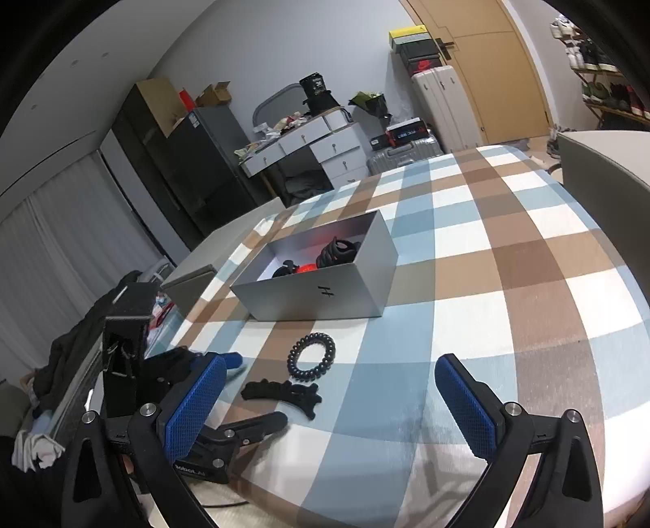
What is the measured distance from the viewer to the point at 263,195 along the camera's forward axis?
2085 mm

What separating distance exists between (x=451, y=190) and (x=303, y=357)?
336mm

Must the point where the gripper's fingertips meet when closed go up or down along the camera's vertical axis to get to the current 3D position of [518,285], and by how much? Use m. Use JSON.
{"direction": "up", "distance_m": 0.034}

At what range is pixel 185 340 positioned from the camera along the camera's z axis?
1.309 feet

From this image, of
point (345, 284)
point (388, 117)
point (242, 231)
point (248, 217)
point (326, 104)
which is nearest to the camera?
point (345, 284)

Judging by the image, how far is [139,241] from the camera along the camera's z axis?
260.6 cm

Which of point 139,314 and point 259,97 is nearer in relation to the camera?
point 139,314

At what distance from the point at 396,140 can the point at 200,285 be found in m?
1.285

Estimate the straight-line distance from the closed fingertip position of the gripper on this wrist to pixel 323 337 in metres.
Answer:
0.104

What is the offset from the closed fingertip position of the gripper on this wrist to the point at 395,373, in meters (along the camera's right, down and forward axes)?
(0.046, 0.032, 0.046)

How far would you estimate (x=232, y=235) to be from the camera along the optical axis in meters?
0.670

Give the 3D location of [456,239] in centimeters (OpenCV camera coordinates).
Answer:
(14.1, -4.8, 25.7)

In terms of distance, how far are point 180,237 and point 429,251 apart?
305.5 cm

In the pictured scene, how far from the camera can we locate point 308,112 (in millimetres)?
1604

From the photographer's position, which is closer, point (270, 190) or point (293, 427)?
point (293, 427)

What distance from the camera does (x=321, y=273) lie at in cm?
21.6

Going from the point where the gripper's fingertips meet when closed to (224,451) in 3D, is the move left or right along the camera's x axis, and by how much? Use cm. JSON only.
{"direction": "left", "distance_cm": 7.0}

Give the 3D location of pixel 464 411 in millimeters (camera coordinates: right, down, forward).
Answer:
(50, 49, 76)

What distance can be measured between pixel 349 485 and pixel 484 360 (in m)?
0.123

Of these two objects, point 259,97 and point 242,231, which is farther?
point 259,97

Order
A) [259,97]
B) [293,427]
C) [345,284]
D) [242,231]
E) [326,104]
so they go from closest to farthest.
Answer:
1. [293,427]
2. [345,284]
3. [242,231]
4. [326,104]
5. [259,97]

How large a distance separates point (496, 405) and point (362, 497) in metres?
0.107

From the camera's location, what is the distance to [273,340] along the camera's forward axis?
0.916 feet

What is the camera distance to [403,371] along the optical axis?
174 mm

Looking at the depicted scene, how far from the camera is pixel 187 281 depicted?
635 mm

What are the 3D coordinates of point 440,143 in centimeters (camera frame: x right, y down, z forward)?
(71.3, -91.3, 135.1)

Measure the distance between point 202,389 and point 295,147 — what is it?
185.5 centimetres
